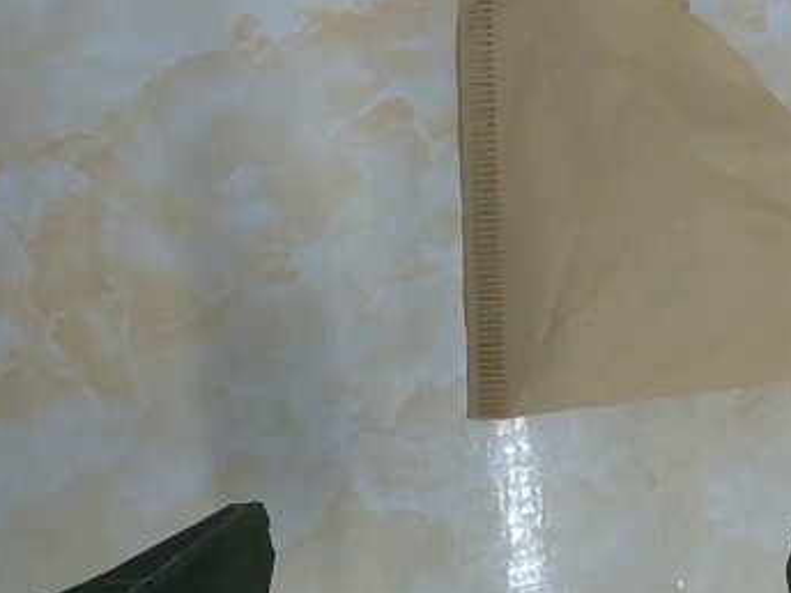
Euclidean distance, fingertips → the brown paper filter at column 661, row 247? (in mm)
Around 109 mm.

